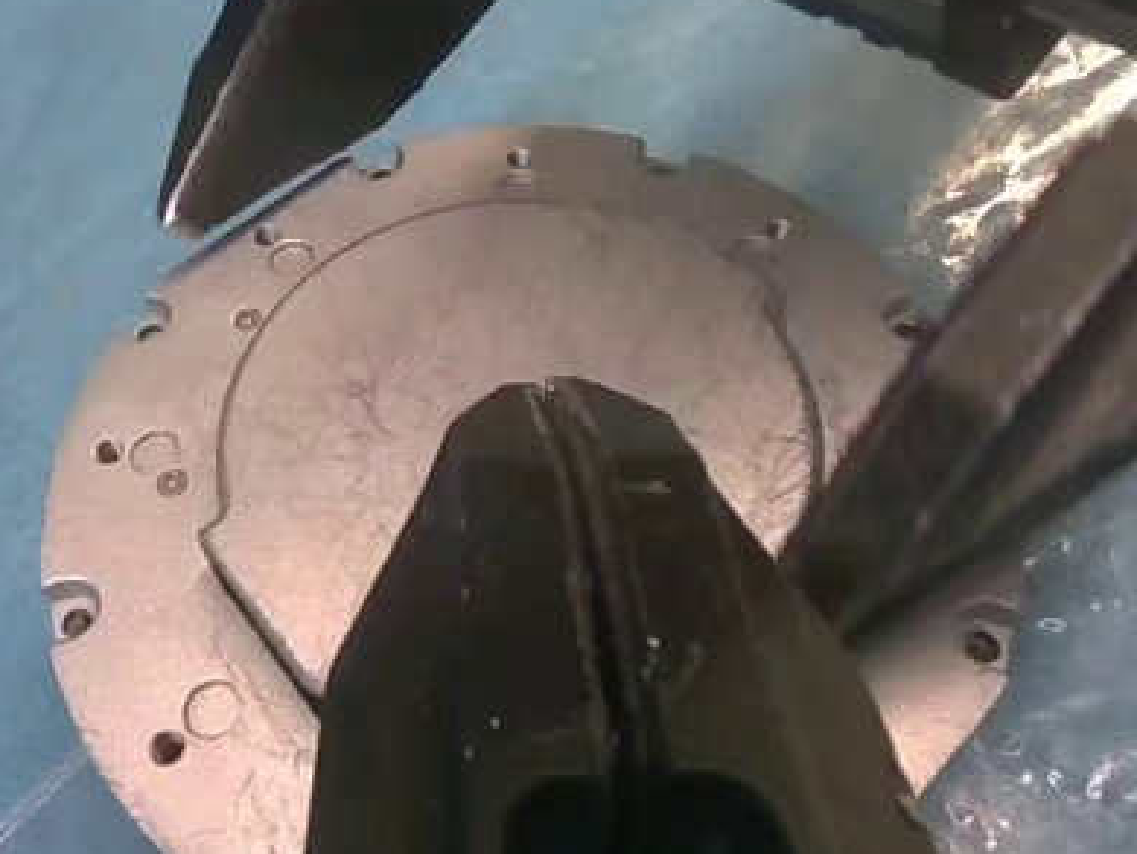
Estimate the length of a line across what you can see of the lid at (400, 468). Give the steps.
Real size ≈ 8.7 cm
Endpoints: (79, 723), (762, 182)
Apparent size = √((762 - 79)² + (723 - 182)²) = 871 px
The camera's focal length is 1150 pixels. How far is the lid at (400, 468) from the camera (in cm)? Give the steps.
Distance from the camera = focal length · real size / apparent size = 1150 · 8.7 / 871 = 11.5 cm
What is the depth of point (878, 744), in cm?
6.2
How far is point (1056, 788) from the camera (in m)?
0.12
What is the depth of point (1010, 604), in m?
0.10
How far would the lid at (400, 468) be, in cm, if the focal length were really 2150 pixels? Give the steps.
Distance from the camera = focal length · real size / apparent size = 2150 · 8.7 / 871 = 21.5 cm
